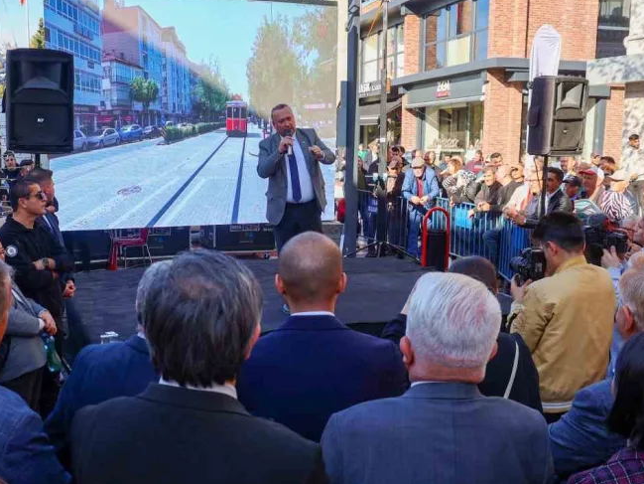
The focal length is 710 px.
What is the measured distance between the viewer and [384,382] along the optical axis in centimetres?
217

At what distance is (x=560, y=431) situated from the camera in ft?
7.68

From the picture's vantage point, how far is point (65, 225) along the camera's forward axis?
837 cm

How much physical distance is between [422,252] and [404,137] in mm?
17315

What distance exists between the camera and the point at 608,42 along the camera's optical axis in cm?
2184

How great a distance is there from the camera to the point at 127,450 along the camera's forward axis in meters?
1.44

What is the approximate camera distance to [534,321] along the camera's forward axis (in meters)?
3.42

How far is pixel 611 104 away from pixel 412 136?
24.0 feet

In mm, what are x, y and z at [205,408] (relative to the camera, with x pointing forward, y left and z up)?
(1453, 243, -350)

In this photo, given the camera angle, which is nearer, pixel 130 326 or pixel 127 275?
pixel 130 326

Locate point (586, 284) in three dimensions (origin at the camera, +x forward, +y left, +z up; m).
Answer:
(3.41, -1.22, -0.20)

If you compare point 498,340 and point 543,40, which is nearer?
point 498,340

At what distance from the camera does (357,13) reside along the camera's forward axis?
9506 mm

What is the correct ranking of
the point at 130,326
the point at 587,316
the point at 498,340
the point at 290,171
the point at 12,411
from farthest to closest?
the point at 290,171 → the point at 130,326 → the point at 587,316 → the point at 498,340 → the point at 12,411

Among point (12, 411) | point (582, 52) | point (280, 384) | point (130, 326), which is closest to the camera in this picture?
point (12, 411)

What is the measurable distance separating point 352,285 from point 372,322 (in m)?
1.53

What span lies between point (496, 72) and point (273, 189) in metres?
14.7

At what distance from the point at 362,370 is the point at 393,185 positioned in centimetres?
912

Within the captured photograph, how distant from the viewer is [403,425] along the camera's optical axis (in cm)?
169

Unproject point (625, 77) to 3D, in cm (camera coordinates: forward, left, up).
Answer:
(1711, -687, 374)

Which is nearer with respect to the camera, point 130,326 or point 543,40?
point 130,326

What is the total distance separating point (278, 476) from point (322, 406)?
0.68m

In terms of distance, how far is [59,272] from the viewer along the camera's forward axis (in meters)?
4.76
